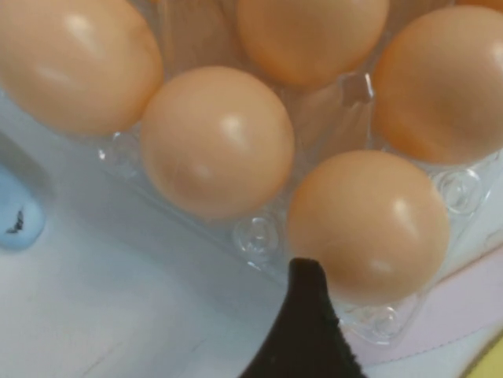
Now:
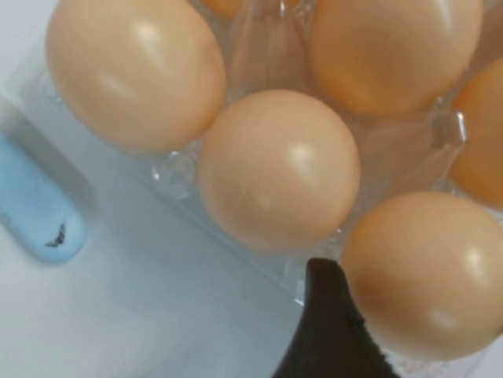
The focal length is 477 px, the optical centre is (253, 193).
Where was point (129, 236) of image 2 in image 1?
[88, 218]
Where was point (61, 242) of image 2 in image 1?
[20, 228]
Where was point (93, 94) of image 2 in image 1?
[28, 83]
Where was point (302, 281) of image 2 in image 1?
[257, 246]
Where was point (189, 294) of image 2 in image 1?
[152, 267]
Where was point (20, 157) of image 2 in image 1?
out of view
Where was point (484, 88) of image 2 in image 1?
[399, 49]
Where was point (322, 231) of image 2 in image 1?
[261, 196]
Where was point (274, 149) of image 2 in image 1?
[206, 122]
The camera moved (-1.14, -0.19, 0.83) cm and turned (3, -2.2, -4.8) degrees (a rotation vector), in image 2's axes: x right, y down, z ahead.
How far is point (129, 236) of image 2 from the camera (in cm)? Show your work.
In image 1: (88, 218)
Lens distortion: small
With the camera's turn undone = (88, 218) rotated by (-3, 2.2, 4.8) degrees = (105, 230)
Shift in x = 105 − 129 = -24 px
Pixels from centre = 105 − 253 = -148 px
Depth = (focal length × move right − pixels from centre × move ahead) / shift = (477 × (-1.14) − (-148) × 0.83) / (-24) = (-543.78 − (-122.84)) / (-24) = -420.94 / (-24) = 17.5 cm
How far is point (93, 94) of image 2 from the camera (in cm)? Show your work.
In image 1: (28, 83)
Lens distortion: small
With the camera's turn undone = (28, 83) rotated by (-3, 2.2, 4.8) degrees = (61, 93)
Shift in x = 61 − 93 = -32 px
Pixels from centre = 61 − 253 = -192 px
Depth = (focal length × move right − pixels from centre × move ahead) / shift = (477 × (-1.14) − (-192) × 0.83) / (-32) = (-543.78 − (-159.36)) / (-32) = -384.42 / (-32) = 12.0 cm
